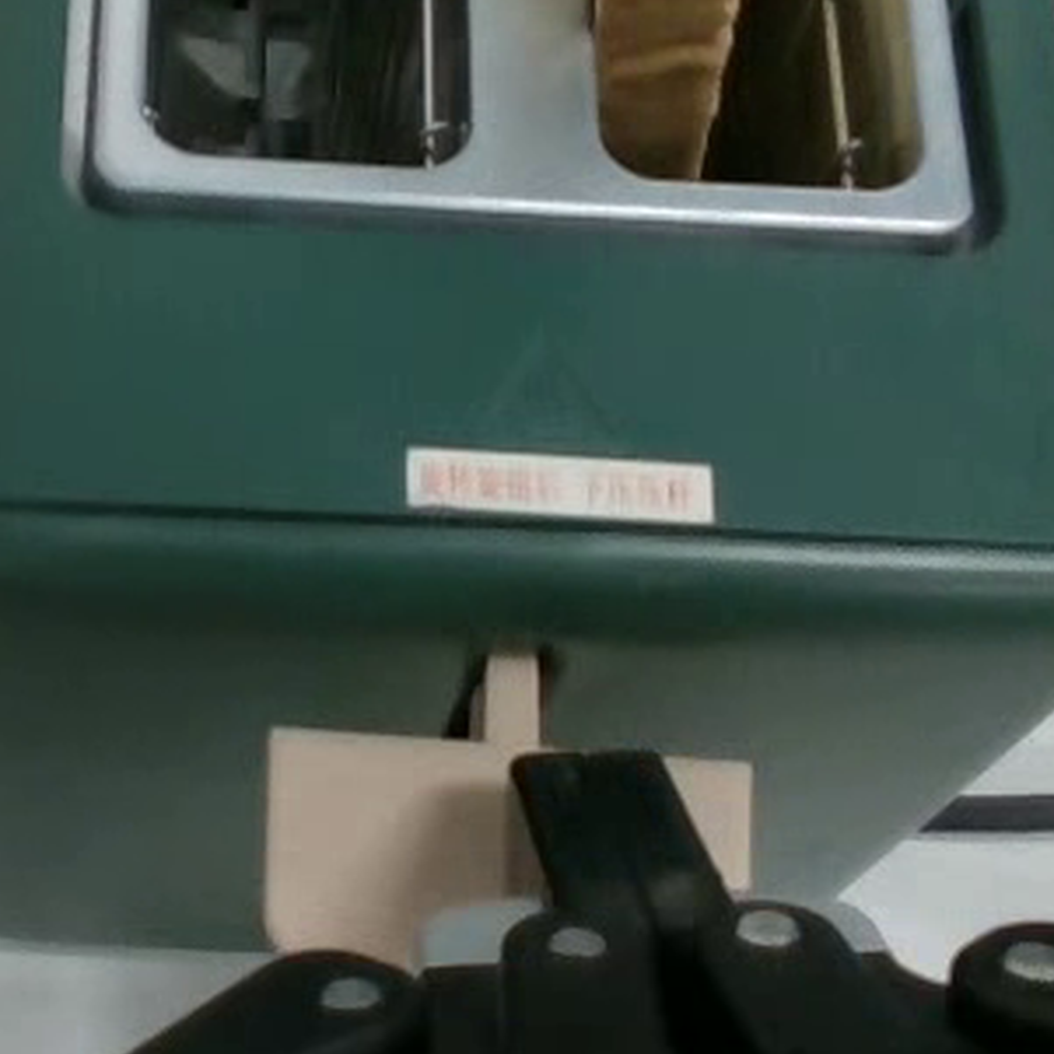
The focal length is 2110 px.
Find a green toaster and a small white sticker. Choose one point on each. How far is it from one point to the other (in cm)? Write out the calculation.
Green toaster: pixel (527, 351), depth ≈ 21.3 cm
Small white sticker: pixel (558, 488), depth ≈ 20.8 cm
Difference in the image plane ≈ 1.4 cm
Depth difference = 21.3 − 20.8 = 0.5 cm
Total distance = √(difference in the image plane² + depth difference²) = √(1.4² + 0.5²) = 1.5 cm
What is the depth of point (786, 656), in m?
0.215
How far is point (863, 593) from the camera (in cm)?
20.9
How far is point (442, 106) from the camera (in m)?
0.237
